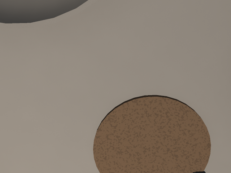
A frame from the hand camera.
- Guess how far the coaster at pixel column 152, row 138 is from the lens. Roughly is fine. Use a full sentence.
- In this image, the depth of the coaster at pixel column 152, row 138 is roughly 0.20 m.
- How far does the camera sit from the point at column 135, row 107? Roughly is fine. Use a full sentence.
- The point at column 135, row 107 has a depth from the camera of 0.19 m.
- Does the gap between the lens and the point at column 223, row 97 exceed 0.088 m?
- Yes
